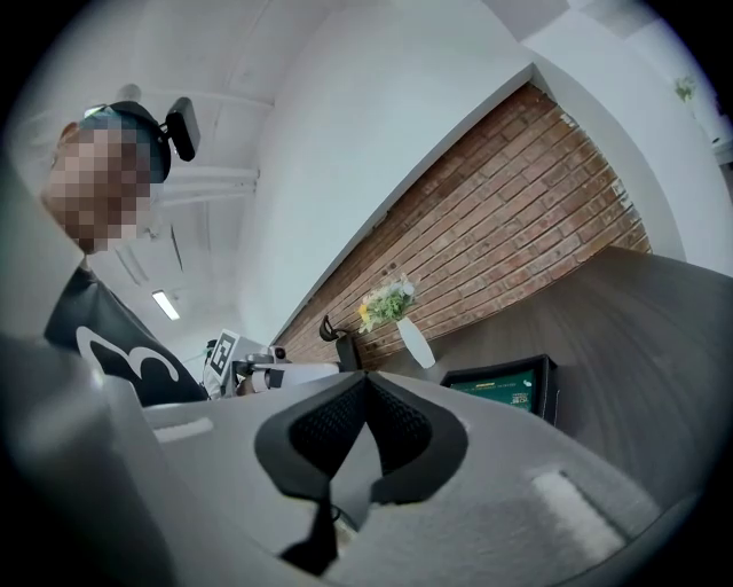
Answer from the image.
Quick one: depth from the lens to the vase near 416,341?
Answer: Approx. 621 millimeters
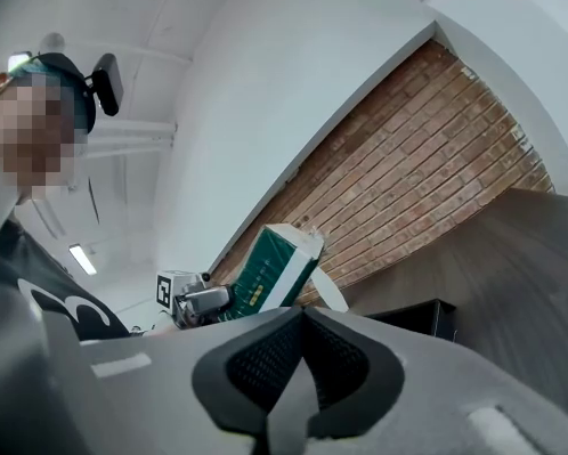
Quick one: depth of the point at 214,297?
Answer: Approx. 223 millimeters
